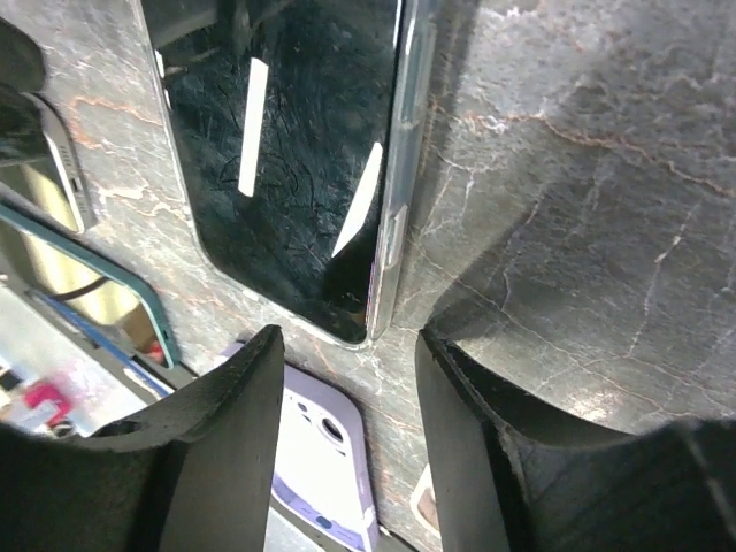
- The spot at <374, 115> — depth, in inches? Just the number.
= 3.9
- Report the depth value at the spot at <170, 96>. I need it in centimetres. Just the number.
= 13.1
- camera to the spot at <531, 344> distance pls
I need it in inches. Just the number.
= 5.1
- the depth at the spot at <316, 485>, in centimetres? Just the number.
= 29.1
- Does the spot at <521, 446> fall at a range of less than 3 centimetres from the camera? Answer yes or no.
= No.
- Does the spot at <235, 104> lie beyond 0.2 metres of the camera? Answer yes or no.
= No.
